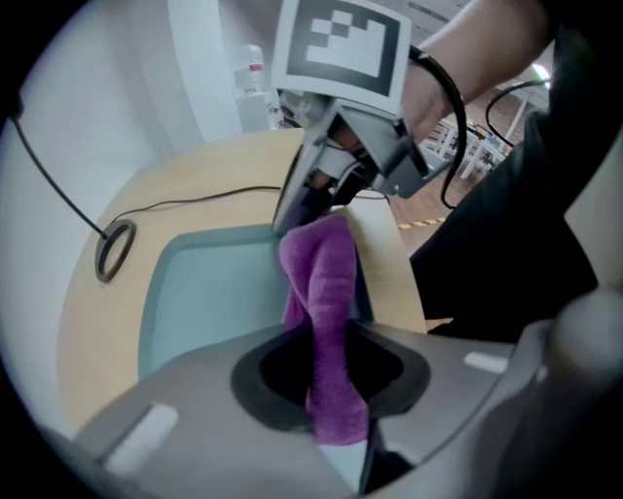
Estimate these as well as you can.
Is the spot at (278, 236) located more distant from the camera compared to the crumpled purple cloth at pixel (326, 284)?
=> yes
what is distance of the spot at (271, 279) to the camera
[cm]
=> Looks like 13.4 cm.
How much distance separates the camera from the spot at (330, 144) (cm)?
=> It's about 8.1 cm away.
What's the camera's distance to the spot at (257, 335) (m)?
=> Its depth is about 0.071 m.
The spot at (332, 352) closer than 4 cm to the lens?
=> no
